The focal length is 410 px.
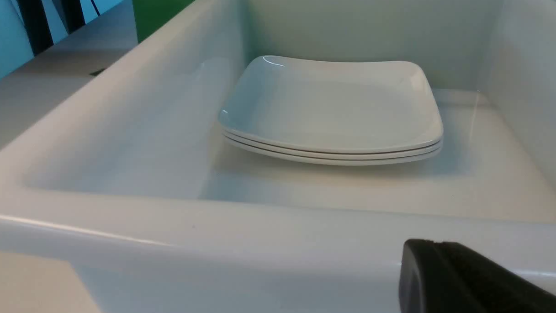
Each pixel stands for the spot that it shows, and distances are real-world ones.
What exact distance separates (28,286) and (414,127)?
37.4 centimetres

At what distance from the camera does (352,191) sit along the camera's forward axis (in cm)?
39.2

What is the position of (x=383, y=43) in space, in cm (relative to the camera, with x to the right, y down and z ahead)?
(14.7, -15.8, 58.0)

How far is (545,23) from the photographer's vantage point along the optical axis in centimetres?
44.6

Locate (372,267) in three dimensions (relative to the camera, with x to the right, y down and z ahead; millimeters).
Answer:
(31, 37, 138)

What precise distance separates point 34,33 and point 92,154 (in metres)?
0.735

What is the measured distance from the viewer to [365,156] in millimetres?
388

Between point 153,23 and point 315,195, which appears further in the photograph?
point 153,23

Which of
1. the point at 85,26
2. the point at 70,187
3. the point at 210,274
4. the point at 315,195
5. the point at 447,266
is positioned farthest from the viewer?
the point at 85,26

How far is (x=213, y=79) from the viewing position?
456 millimetres

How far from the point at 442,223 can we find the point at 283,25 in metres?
0.488

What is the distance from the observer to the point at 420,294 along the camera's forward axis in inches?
3.50

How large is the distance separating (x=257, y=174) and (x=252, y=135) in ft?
0.143

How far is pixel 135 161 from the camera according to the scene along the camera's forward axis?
287mm

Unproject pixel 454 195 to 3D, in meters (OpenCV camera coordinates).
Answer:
(0.165, 0.037, 0.385)

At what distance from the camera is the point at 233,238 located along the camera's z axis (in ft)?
0.489

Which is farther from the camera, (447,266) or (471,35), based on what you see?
(471,35)

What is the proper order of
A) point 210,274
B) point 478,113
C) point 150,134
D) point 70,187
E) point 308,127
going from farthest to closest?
point 478,113
point 308,127
point 150,134
point 70,187
point 210,274

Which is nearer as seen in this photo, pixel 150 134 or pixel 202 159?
pixel 150 134

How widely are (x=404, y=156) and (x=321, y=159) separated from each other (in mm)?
77

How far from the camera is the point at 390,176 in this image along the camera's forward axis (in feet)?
1.358

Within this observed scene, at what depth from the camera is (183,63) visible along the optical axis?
37.5cm

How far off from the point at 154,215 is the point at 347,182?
27.1cm
